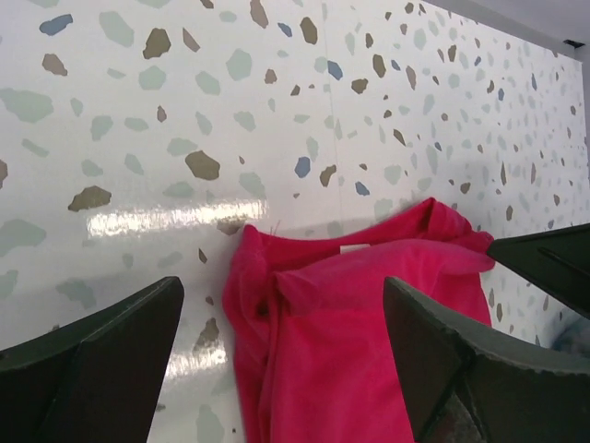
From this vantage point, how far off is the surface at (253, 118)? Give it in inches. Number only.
9.0

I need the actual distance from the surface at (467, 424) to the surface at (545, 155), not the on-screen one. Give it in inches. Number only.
19.7

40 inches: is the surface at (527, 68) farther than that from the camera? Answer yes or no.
no

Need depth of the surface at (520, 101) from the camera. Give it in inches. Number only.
17.0

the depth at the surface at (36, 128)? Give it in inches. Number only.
6.5

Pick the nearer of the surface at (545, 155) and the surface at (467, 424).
surface at (467, 424)

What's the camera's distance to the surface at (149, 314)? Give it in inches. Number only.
4.5

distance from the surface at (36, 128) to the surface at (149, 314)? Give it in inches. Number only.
4.6

